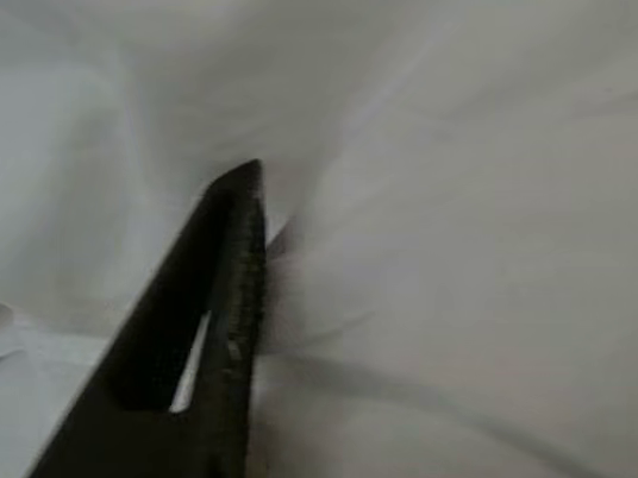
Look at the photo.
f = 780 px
(1) What distance separates the spot at 43,190 from the camera?
Solution: 151 millimetres
(2) What's the additional depth of the spot at 52,11 compared with the spot at 106,431?
Solution: 45 millimetres
(3) So which is further, the spot at 224,130 or the spot at 44,313?
Solution: the spot at 44,313
(4) Compute the depth of the spot at 155,130 in camera coordinates.
Solution: 142 millimetres
(5) What's the range from the camera to the spot at 60,12?
Solution: 136 millimetres
(6) What's the 3D distance the spot at 155,130 to the spot at 52,11?
Solution: 27 millimetres
